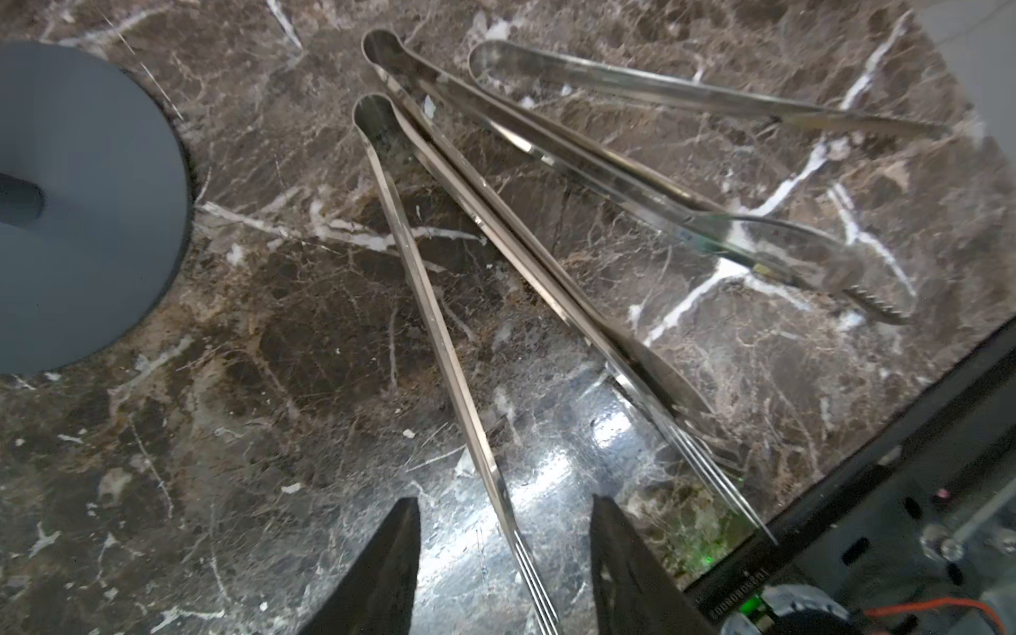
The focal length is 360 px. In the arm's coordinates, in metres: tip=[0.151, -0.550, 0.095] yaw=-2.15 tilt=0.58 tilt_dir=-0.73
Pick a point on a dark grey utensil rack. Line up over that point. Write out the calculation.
Dark grey utensil rack: at (82, 220)
Spot straight below the gripper: (488, 447)
Offset right in the picture ≈ -0.184 m
Offset up in the picture ≈ 0.098 m
Picture right, in the arm's axes = (cos(yaw), sin(yaw)) = (cos(-2.15), sin(-2.15)) = (-0.547, -0.837)
Picture up, in the arm's axes = (-sin(yaw), cos(yaw)) = (0.837, -0.547)
Move = offset right × picture right + offset up × picture up = -0.184 × (-0.547, -0.837) + 0.098 × (0.837, -0.547) = (0.183, 0.100) m
New position = tip + move = (0.151, -0.550) + (0.183, 0.100) = (0.334, -0.450) m
Distance to move = √(0.183² + 0.100²) = 0.209 m
Lined up already (within 0.02 m)? 0.209 ≥ 0.02, so no
